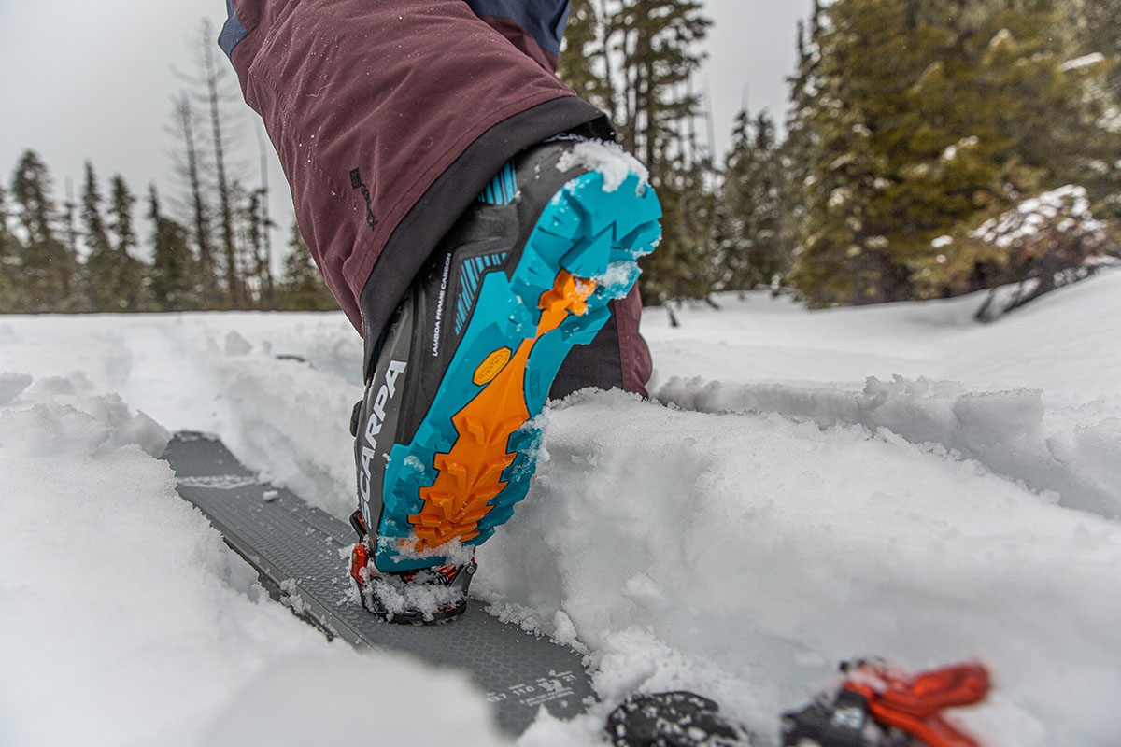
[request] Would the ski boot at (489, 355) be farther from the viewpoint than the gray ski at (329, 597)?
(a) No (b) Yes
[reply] (a)
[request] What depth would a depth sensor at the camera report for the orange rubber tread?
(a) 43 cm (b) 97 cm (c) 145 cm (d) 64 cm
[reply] (a)
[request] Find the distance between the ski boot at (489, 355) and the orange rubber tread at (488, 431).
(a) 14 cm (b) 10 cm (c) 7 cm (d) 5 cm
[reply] (d)
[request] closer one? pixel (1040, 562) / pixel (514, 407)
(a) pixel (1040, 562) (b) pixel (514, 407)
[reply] (a)
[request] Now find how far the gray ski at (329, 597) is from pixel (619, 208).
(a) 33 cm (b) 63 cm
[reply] (a)
